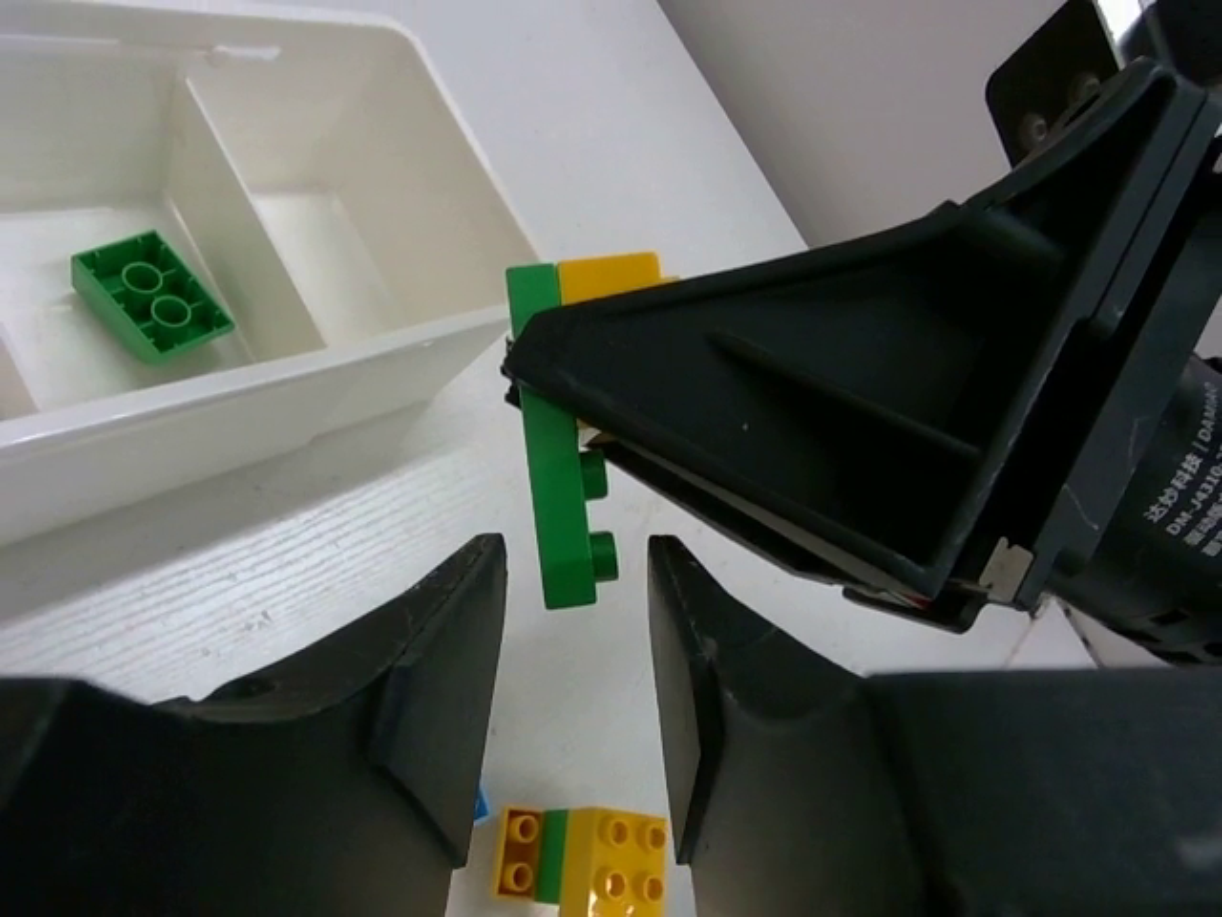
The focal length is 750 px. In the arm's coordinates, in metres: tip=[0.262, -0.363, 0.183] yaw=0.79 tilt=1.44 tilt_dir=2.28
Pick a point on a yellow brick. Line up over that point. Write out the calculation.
Yellow brick: at (613, 849)
Where the gripper would land: (585, 550)
Gap right in the picture ≈ 0.085 m
Gap up in the picture ≈ -0.046 m
Picture right, in the arm's axes = (cos(yaw), sin(yaw)) = (cos(0.79), sin(0.79)) = (0.704, 0.710)
Picture up, in the arm's axes = (-sin(yaw), cos(yaw)) = (-0.710, 0.704)
Move = gap right × picture right + gap up × picture up = 0.085 × (0.704, 0.710) + (-0.046) × (-0.710, 0.704) = (0.092, 0.028) m
New position = tip + move = (0.262, -0.363) + (0.092, 0.028) = (0.354, -0.335) m
Distance to move = √(0.092² + 0.028²) = 0.096 m
Lined up before the move (within 0.02 m)? 0.096 ≥ 0.02, so no
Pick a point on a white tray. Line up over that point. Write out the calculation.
White tray: at (294, 151)
Where the gripper would land: (585, 550)
Gap right in the picture ≈ -0.073 m
Gap up in the picture ≈ 0.232 m
Picture right, in the arm's axes = (cos(yaw), sin(yaw)) = (cos(0.79), sin(0.79)) = (0.704, 0.710)
Picture up, in the arm's axes = (-sin(yaw), cos(yaw)) = (-0.710, 0.704)
Move = gap right × picture right + gap up × picture up = -0.073 × (0.704, 0.710) + 0.232 × (-0.710, 0.704) = (-0.216, 0.111) m
New position = tip + move = (0.262, -0.363) + (-0.216, 0.111) = (0.046, -0.252) m
Distance to move = √((-0.216)² + 0.111²) = 0.243 m
Lined up before the move (within 0.02 m)? 0.243 ≥ 0.02, so no
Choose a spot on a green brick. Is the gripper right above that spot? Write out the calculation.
Green brick: at (134, 281)
Where the gripper would land: (585, 550)
Gap right in the picture ≈ -0.111 m
Gap up in the picture ≈ 0.143 m
Picture right, in the arm's axes = (cos(yaw), sin(yaw)) = (cos(0.79), sin(0.79)) = (0.704, 0.710)
Picture up, in the arm's axes = (-sin(yaw), cos(yaw)) = (-0.710, 0.704)
Move = gap right × picture right + gap up × picture up = -0.111 × (0.704, 0.710) + 0.143 × (-0.710, 0.704) = (-0.180, 0.022) m
New position = tip + move = (0.262, -0.363) + (-0.180, 0.022) = (0.082, -0.341) m
Distance to move = √((-0.180)² + 0.022²) = 0.181 m
Lined up (within 0.02 m)? 0.181 ≥ 0.02, so no
